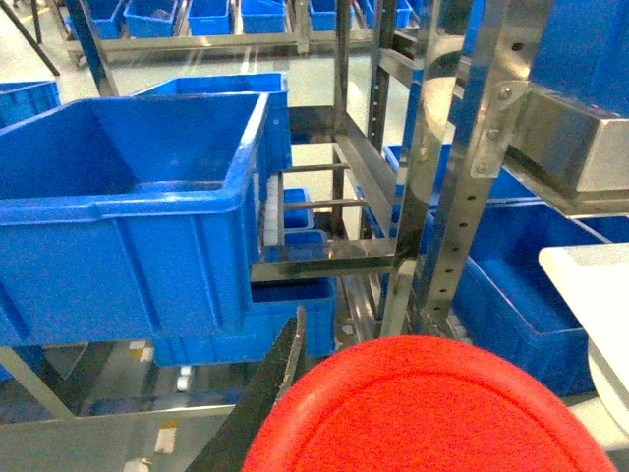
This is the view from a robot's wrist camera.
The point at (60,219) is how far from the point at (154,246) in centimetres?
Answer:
7.5 centimetres
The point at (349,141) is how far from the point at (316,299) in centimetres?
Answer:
47.0 centimetres
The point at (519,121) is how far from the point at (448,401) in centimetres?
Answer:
50.7 centimetres
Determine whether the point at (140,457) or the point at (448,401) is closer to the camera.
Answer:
the point at (448,401)
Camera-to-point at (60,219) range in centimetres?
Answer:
32.4 centimetres
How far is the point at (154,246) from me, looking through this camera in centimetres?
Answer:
35.7 centimetres
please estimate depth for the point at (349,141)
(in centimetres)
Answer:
109.6 centimetres
